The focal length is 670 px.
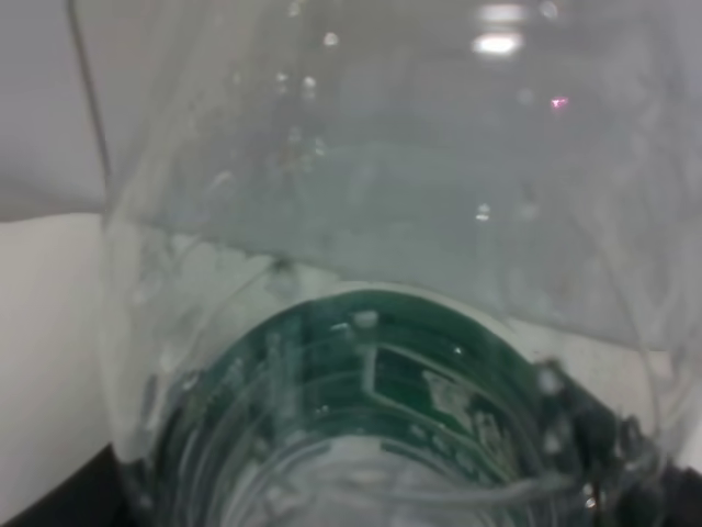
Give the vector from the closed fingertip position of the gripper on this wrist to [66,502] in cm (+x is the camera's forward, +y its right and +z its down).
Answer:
(-3.9, -3.7, -0.1)

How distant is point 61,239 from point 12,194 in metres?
0.04

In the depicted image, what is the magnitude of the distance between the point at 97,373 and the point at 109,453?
107 mm

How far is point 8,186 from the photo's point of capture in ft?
0.83

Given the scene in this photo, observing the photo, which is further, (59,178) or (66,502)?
(59,178)

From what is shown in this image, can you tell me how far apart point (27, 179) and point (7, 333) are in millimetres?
78

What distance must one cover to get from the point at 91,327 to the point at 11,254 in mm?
40

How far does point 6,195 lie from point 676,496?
0.796 feet

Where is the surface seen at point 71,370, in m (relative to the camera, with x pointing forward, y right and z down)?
(0.193, -0.081, 0.031)

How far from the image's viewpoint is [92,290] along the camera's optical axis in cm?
21.7

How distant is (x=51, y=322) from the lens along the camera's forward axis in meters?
0.20

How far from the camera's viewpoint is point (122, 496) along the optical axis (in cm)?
9.8

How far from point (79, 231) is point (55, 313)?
0.04 m

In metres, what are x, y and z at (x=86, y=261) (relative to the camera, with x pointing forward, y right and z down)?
(0.224, -0.089, 0.000)

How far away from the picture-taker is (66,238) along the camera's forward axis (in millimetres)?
229

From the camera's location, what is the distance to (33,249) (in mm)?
222

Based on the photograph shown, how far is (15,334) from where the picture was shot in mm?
198

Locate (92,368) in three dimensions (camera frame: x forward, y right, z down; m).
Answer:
(0.196, -0.076, 0.031)

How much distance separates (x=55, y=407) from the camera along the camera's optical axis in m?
0.18

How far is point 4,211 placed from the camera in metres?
0.25

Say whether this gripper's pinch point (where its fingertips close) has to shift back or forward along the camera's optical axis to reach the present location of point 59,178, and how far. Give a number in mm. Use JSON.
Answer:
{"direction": "forward", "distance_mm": 136}
